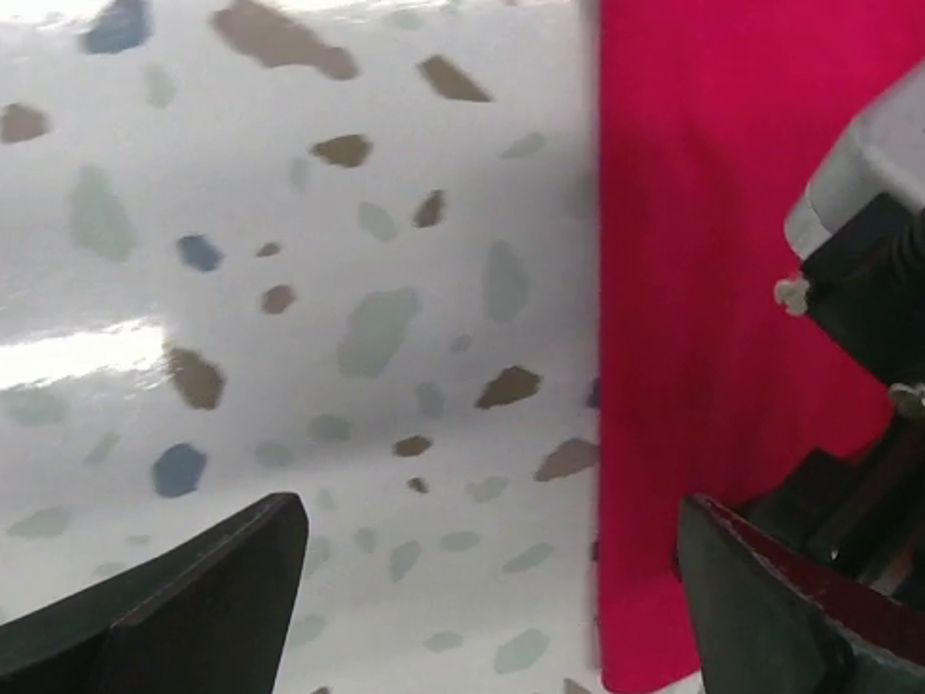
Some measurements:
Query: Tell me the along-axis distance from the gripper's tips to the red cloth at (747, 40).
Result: 11.7 centimeters
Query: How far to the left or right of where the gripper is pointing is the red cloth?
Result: Right by 6.7 centimeters
